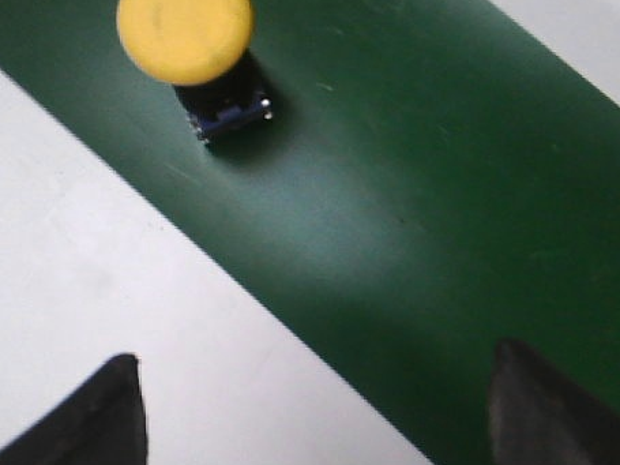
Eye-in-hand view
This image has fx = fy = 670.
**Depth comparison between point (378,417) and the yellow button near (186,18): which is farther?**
point (378,417)

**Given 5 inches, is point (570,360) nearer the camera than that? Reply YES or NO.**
NO

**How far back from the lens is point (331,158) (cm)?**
about 25.6 centimetres

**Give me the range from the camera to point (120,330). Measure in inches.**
about 12.7 inches

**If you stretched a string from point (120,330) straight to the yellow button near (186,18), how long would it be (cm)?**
about 18.7 centimetres

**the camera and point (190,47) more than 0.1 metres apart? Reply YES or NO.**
YES

